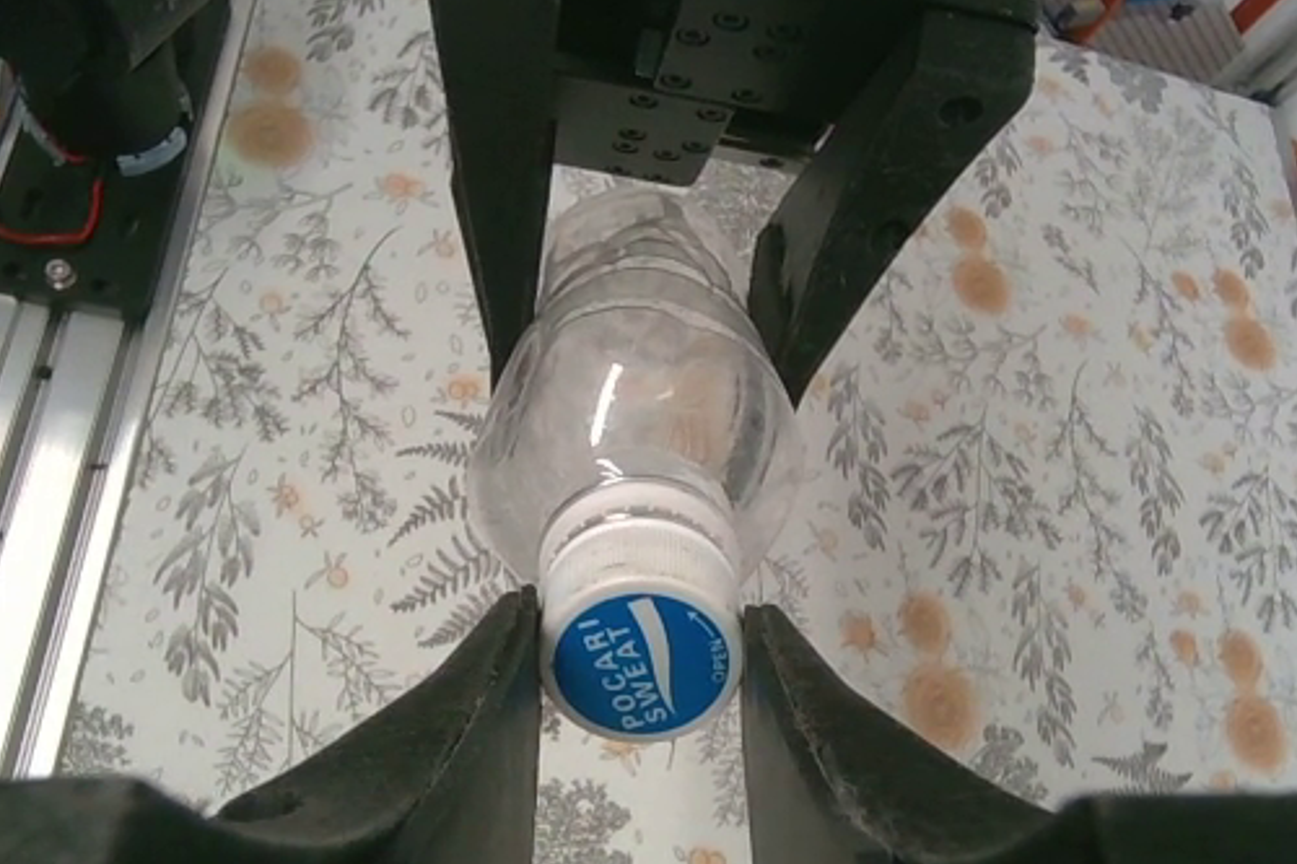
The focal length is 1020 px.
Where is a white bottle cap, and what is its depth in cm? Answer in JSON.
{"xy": [639, 577], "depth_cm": 13.8}
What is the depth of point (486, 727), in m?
0.098
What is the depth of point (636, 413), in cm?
17.4
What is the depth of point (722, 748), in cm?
46.0
